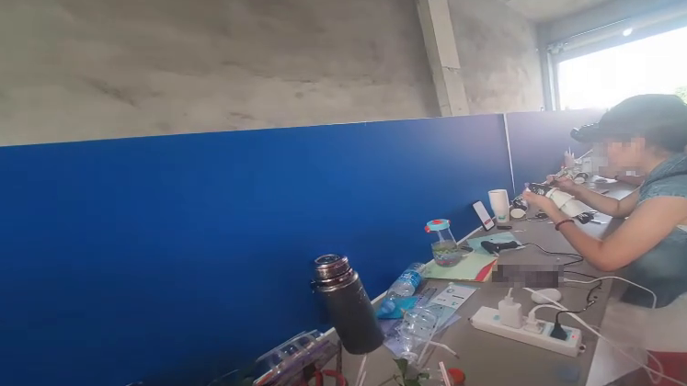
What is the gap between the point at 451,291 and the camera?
0.68 metres

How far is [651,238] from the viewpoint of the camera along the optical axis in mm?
488

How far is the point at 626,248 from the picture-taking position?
1.710 ft

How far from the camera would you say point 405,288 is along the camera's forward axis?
28.72 inches

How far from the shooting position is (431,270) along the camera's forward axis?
0.83 m

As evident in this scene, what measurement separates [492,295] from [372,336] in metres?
0.30

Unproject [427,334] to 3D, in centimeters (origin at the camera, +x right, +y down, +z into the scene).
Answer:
(15.9, 36.5, 51.8)

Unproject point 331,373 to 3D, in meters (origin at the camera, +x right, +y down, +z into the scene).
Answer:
(-0.018, 0.448, 0.543)

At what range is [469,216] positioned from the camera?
106.5 centimetres

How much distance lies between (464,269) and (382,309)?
29.1 cm

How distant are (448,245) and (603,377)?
97.4 centimetres

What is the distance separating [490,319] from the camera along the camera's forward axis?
498 mm

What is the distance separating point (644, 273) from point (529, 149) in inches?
41.86

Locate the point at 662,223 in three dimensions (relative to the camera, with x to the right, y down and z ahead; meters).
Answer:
(0.690, 0.087, 0.467)

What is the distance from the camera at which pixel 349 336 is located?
568 mm

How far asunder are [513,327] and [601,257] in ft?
1.19

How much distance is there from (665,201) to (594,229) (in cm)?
42.8

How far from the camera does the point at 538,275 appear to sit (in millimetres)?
639
